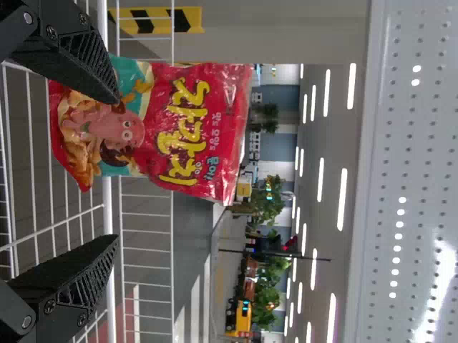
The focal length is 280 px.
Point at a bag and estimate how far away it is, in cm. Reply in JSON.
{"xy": [174, 130], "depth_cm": 30.1}
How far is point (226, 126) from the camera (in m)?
0.324
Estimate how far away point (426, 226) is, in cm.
35.2
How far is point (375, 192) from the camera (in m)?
0.353
